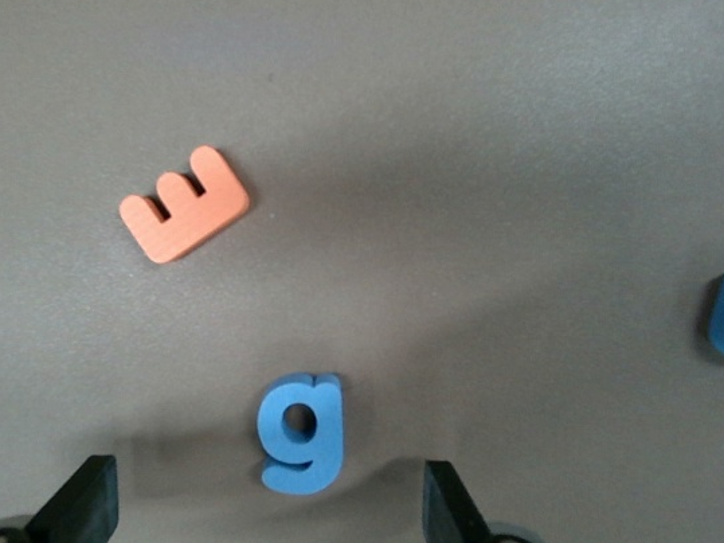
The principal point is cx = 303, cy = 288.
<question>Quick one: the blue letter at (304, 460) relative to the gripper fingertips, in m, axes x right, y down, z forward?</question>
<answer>0.010, -0.014, -0.018</answer>
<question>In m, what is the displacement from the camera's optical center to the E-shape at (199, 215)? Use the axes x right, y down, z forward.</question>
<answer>-0.028, -0.019, 0.140</answer>
